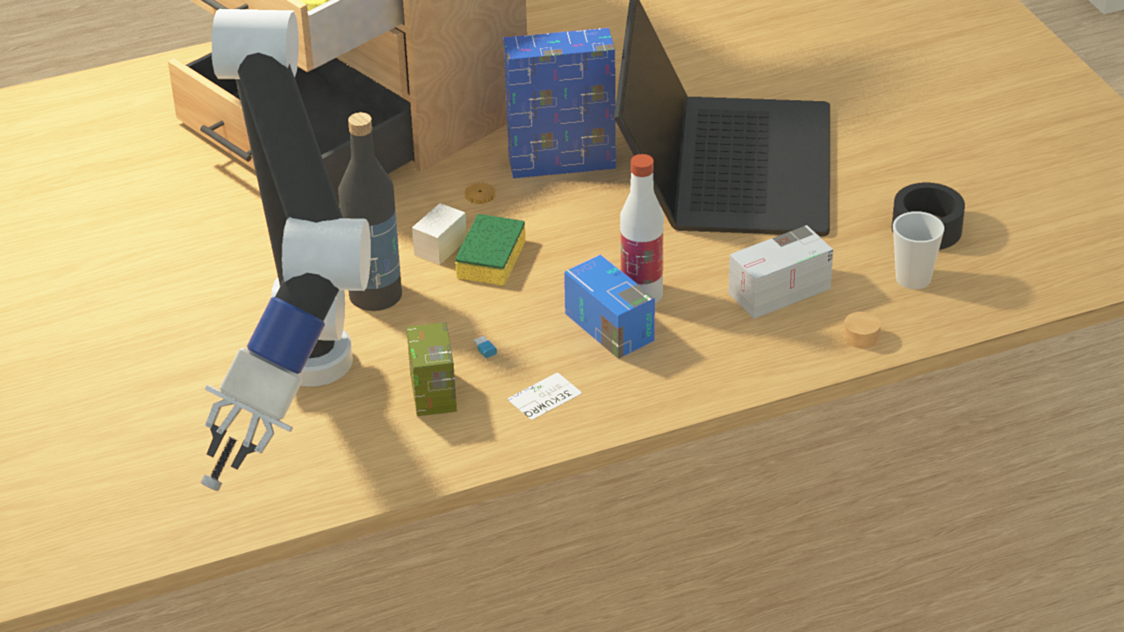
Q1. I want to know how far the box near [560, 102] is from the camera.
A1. Approximately 3.43 metres.

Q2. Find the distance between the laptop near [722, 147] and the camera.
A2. Approximately 3.54 metres.

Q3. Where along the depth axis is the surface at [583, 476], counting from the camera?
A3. Approximately 4.13 metres.

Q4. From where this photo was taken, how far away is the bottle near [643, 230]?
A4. Approximately 3.18 metres.

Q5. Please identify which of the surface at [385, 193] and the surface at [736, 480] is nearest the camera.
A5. The surface at [385, 193].

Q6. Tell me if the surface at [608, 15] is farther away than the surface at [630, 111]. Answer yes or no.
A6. Yes.

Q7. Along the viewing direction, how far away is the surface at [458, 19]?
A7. Approximately 3.43 metres.

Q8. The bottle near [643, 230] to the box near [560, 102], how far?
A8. Approximately 0.34 metres.

